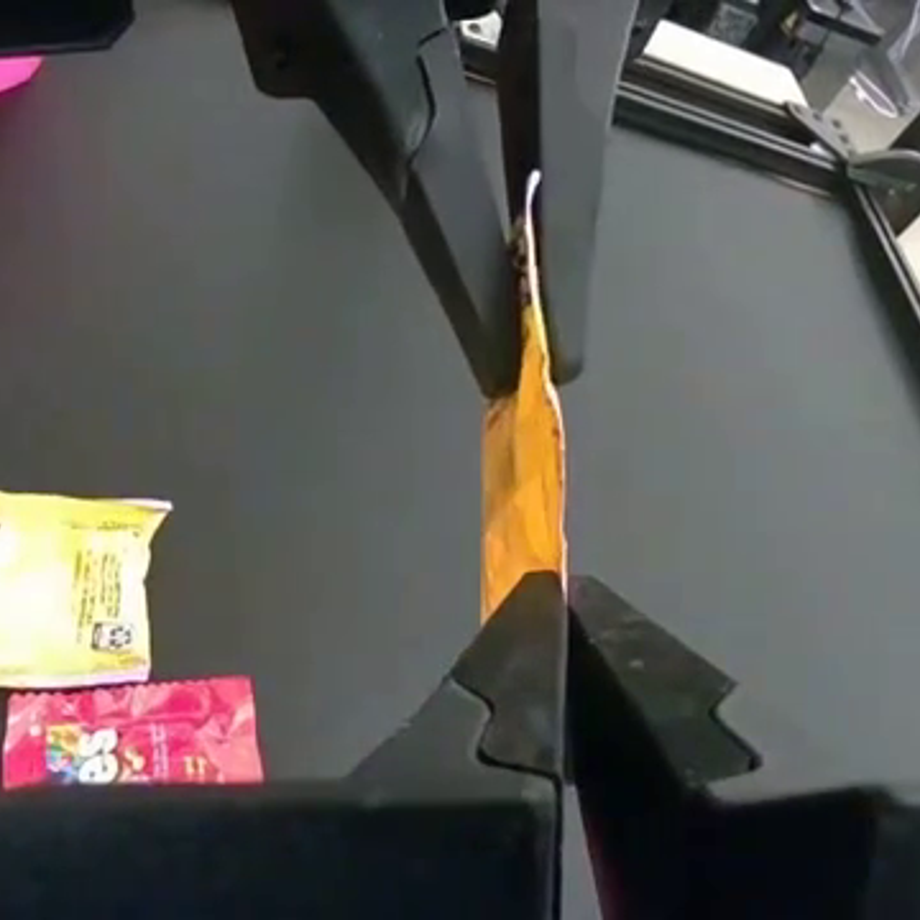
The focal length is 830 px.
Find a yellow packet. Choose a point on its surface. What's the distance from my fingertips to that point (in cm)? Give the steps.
Where the fingertips would meet: at (569, 605), depth ≈ 10.9 cm
Yellow packet: at (24, 563), depth ≈ 26.1 cm
Ahead = object depth - fingertip depth = 26.1 - 10.9 = 15.2 cm
Right of the fingertips ≈ -15.8 cm
Down from the fingertips ≈ 1.3 cm
Distance = √(ahead² + right² + down²) = √(15.2² + (-15.8)² + 1.3²) = 22.0 cm
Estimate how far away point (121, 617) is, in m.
0.267
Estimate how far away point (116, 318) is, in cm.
33.9
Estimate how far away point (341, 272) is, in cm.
40.2
